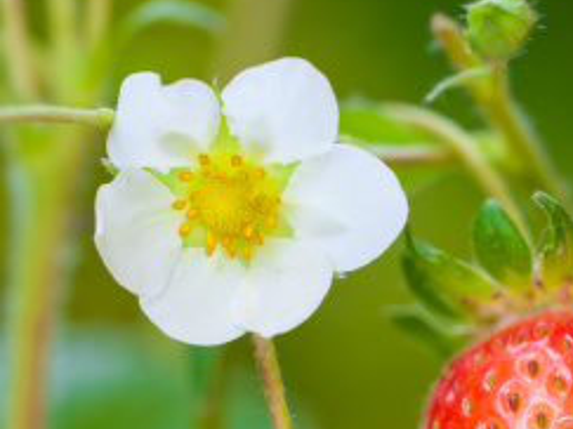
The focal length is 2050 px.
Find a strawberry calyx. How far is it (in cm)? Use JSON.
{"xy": [538, 269], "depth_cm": 18.8}
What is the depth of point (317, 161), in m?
0.167
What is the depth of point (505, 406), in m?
0.180
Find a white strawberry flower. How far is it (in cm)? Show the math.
Location: (239, 201)
Edges: (97, 218), (397, 185)
Apparent size = sqrt((397 - 97)**2 + (218 - 185)**2) = 302 px
Actual size ~ 2.4 cm
Distance from the camera = focal length * actual size / apparent size = 2050 * 2.4 / 302 = 16.3 cm
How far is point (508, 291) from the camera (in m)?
0.190
